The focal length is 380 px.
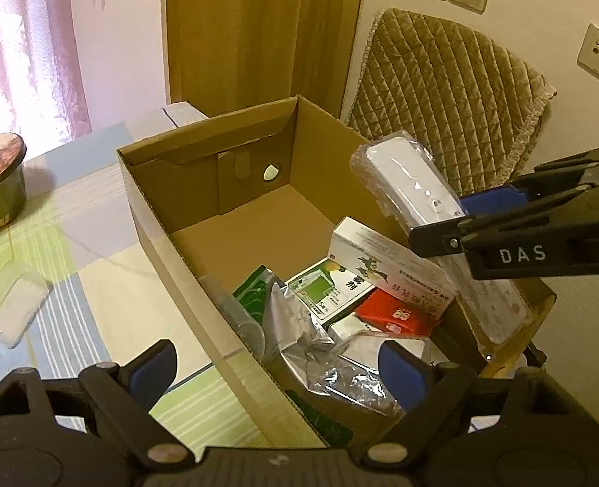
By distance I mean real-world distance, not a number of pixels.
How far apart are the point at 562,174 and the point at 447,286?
15.6cm

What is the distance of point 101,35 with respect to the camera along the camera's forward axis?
76.8 cm

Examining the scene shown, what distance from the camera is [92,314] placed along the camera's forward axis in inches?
12.86

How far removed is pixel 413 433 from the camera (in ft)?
0.214

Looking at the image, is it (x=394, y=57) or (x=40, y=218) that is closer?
(x=40, y=218)

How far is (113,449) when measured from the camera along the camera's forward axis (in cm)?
5.5

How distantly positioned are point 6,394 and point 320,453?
0.077m

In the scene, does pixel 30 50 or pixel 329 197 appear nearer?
pixel 329 197

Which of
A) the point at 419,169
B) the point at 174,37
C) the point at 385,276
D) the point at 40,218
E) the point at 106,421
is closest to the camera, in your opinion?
the point at 106,421

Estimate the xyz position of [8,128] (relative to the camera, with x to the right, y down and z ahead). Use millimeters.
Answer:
(-1067, -442, 1037)

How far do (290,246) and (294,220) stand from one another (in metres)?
0.041

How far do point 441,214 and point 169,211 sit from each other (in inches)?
11.05

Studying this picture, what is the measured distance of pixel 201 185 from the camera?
1.280 feet

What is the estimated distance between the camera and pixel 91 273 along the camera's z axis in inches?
14.11

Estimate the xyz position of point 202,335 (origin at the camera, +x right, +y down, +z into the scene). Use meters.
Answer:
(-0.078, 0.074, 0.290)

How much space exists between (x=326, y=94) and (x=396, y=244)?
2.257ft

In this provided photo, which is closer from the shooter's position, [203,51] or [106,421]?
[106,421]

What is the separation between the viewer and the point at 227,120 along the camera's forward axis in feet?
1.166

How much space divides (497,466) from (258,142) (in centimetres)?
39.0

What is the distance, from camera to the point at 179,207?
0.392 meters

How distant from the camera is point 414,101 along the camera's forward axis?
737 millimetres

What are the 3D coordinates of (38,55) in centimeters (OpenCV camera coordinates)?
(-89.6, -67.1, 95.5)

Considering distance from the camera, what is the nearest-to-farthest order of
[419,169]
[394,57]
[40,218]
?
[419,169], [40,218], [394,57]
